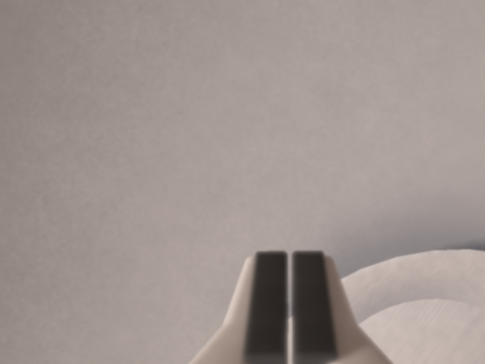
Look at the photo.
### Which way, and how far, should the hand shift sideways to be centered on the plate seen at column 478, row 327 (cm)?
Right 9.4cm

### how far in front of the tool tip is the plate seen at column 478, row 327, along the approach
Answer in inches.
~3.2in

